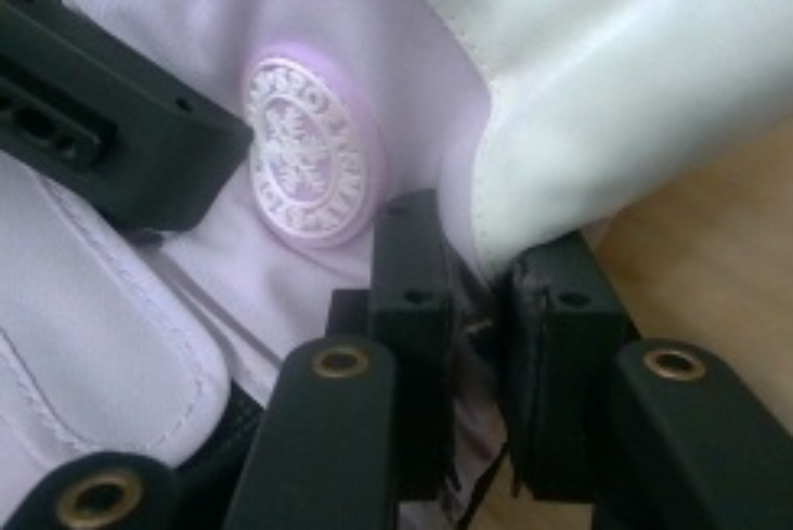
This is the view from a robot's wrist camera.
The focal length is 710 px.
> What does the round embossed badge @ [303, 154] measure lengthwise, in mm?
26 mm
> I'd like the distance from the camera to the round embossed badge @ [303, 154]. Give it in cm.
9.7 cm
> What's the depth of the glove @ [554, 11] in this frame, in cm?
8.3 cm
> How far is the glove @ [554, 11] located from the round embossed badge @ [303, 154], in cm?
3.8 cm
